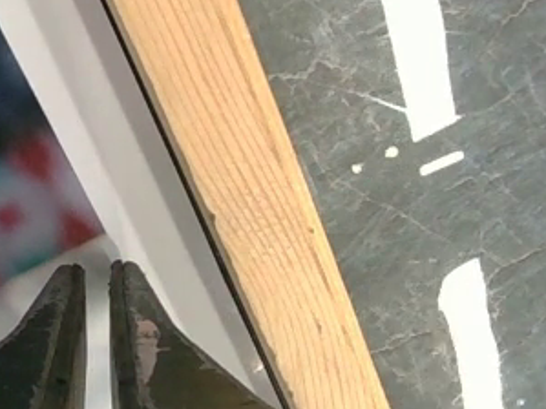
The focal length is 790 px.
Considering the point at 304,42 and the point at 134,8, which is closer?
the point at 134,8

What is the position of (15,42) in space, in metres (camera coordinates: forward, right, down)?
(0.119, -0.041, -0.026)

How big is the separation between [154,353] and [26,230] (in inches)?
1.89

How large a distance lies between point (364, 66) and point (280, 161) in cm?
2.6

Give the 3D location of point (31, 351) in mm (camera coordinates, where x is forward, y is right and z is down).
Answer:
(96, -30, 19)

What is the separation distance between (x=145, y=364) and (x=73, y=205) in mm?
49

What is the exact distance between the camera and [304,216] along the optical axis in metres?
0.147

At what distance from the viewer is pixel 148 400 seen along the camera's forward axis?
0.271 ft

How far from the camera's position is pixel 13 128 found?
125 mm

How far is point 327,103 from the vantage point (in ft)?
0.498

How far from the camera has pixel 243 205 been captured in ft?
0.466

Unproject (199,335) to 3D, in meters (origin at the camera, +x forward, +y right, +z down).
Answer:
(0.154, -0.015, 0.025)

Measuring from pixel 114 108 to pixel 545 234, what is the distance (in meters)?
0.101

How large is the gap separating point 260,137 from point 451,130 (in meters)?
0.044

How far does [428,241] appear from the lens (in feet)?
0.571

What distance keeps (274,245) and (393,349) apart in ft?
0.166

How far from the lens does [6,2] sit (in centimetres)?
11.6

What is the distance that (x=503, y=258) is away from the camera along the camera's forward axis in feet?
0.600

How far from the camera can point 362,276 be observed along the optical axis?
17.2cm
